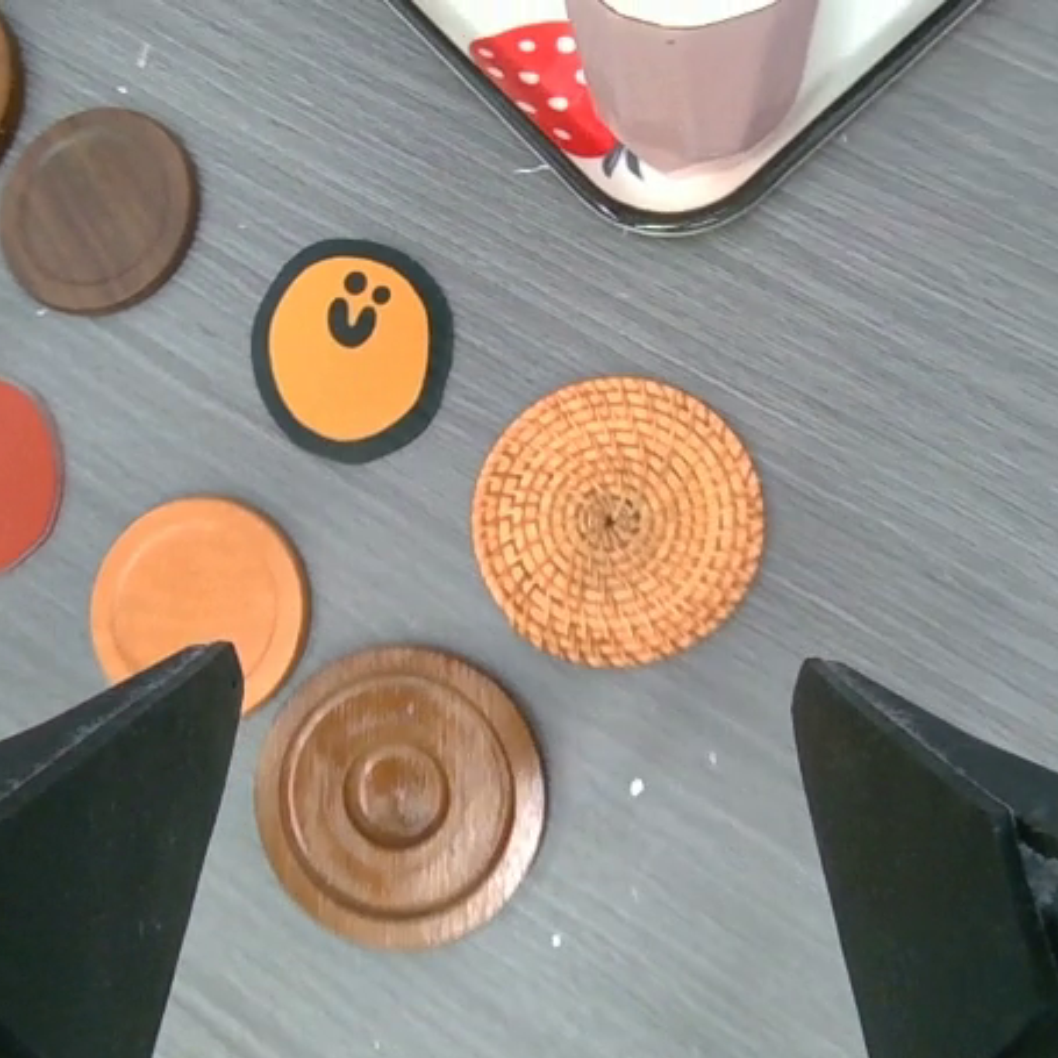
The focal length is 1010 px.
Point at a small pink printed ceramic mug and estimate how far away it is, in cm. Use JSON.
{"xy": [696, 63], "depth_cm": 28.7}
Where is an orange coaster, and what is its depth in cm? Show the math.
Pixel: (619, 517)
Edge pixels: (499, 601), (739, 441)
Apparent size = √((739 - 499)² + (601 - 441)²) = 288 px
True size ≈ 10.5 cm
Depth = focal length · true size / apparent size = 1010 · 10.5 / 288 = 36.8 cm
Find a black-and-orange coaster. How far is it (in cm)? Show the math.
Pixel: (352, 324)
Edge pixels: (324, 455), (376, 245)
Apparent size = √((376 - 324)² + (455 - 245)²) = 216 px
True size ≈ 8.7 cm
Depth = focal length · true size / apparent size = 1010 · 8.7 / 216 = 40.7 cm
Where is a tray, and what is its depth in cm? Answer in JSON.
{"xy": [838, 82], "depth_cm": 37.1}
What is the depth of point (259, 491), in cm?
39.9
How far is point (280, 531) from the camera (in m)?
0.39
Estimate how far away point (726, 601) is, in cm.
36.1
